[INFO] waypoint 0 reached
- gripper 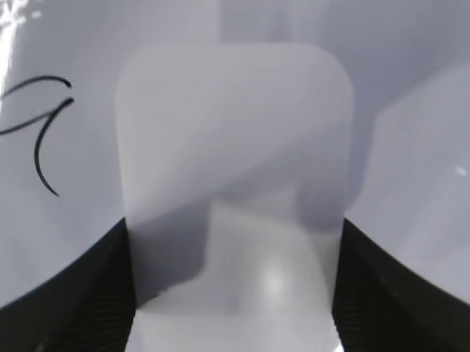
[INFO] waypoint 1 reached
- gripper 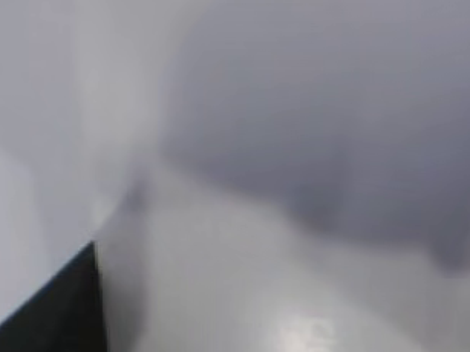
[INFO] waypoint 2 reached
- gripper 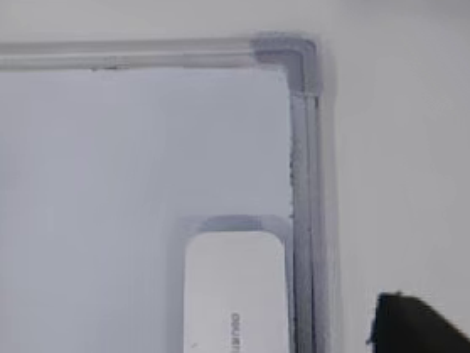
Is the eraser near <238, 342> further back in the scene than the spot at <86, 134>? no
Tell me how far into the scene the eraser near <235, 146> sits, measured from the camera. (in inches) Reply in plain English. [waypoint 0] That's 3.7 inches.
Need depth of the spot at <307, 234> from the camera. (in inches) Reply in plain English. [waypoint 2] The depth is 21.3 inches.
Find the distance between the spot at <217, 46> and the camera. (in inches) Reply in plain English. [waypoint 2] About 24.0 inches from the camera.
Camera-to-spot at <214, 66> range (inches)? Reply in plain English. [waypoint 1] Roughly 3.8 inches from the viewpoint.
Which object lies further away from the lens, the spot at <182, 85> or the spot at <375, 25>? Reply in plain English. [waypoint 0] Farther: the spot at <375, 25>
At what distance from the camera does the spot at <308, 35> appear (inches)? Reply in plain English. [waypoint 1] It's roughly 3.6 inches from the lens.
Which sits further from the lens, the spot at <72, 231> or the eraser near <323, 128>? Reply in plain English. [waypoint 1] That's the spot at <72, 231>.
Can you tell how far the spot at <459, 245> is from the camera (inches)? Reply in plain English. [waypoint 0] Roughly 7.3 inches.
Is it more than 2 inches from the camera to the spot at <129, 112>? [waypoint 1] yes
